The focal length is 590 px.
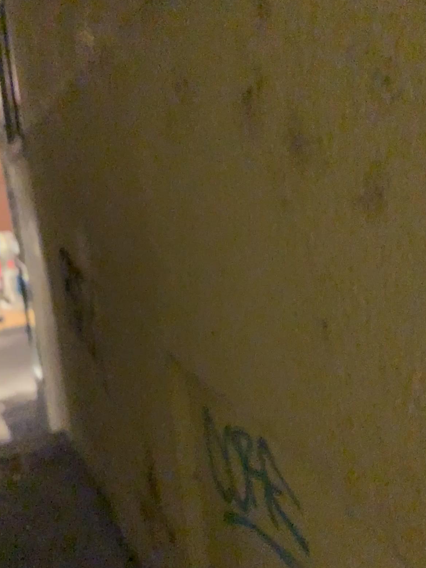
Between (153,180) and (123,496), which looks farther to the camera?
(123,496)

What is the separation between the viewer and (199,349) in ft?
6.09

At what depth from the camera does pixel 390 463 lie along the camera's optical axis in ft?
3.36

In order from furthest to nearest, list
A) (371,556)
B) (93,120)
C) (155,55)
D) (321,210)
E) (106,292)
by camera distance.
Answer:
(106,292)
(93,120)
(155,55)
(371,556)
(321,210)

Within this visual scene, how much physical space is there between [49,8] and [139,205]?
1.65m

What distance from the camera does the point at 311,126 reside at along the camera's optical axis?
1081mm

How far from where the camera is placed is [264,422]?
1509 mm

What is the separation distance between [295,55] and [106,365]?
257cm

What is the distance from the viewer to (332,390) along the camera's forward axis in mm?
1155

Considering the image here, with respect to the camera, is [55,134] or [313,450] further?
[55,134]

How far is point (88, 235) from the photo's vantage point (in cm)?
319

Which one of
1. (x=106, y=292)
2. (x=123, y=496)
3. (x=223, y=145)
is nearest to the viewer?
(x=223, y=145)

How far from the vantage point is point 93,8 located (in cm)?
230

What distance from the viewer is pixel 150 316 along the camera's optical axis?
2.30 meters

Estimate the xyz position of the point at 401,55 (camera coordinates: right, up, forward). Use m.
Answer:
(0.27, 0.33, 0.85)

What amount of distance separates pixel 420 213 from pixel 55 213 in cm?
373

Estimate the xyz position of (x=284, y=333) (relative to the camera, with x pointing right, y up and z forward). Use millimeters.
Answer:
(158, -110, 1309)

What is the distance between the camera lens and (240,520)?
1957 millimetres

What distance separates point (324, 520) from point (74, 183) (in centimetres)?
247

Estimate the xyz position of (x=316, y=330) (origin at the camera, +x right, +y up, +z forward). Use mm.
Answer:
(208, -93, 1179)

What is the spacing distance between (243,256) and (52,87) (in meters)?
2.44

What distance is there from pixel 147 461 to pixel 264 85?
2.15 metres

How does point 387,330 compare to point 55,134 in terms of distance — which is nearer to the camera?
point 387,330
